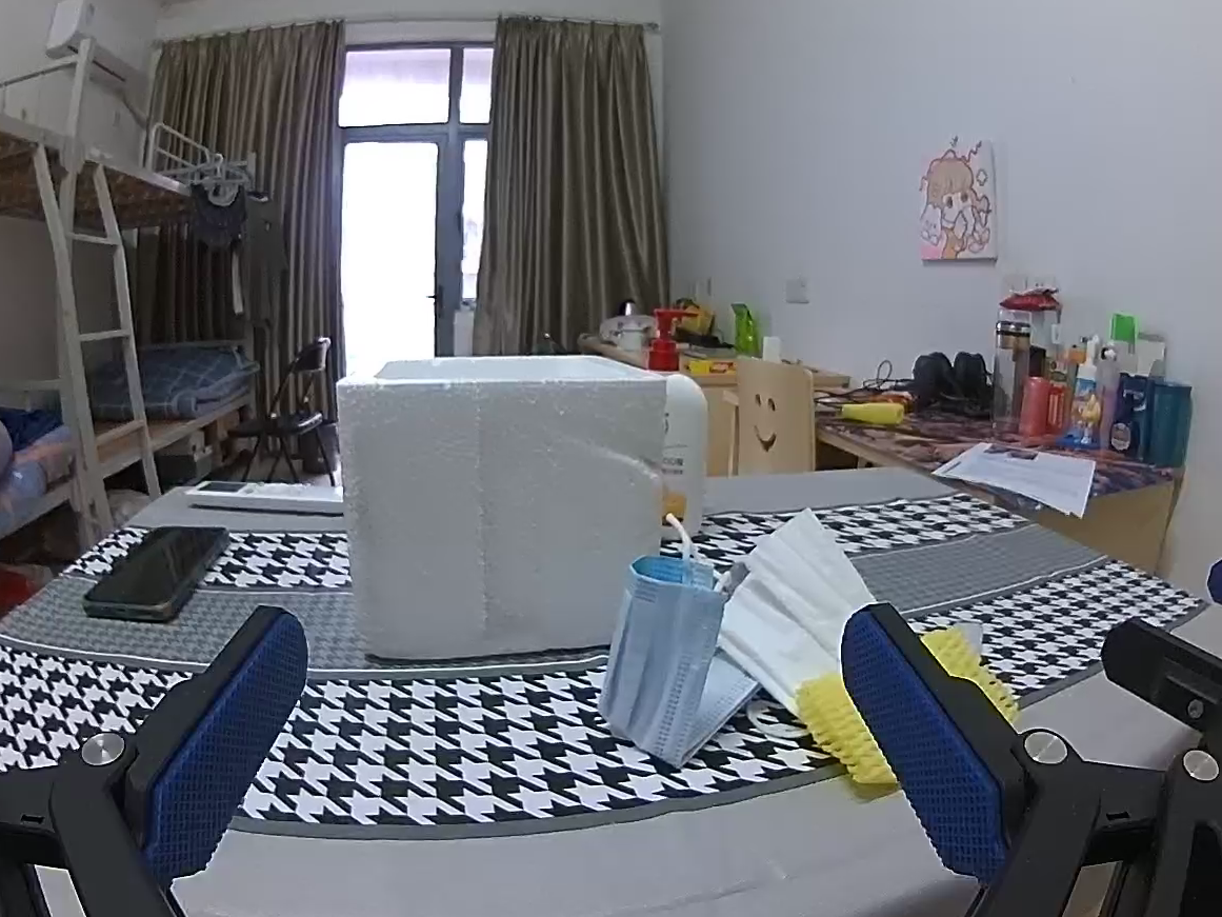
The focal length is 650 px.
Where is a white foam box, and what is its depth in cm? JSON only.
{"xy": [500, 483], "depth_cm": 33.7}
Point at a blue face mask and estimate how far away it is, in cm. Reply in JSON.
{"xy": [669, 692], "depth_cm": 26.4}
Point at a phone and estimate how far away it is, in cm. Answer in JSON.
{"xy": [155, 578], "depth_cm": 39.5}
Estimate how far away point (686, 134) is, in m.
3.40
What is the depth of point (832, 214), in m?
2.00
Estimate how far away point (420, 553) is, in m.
0.34
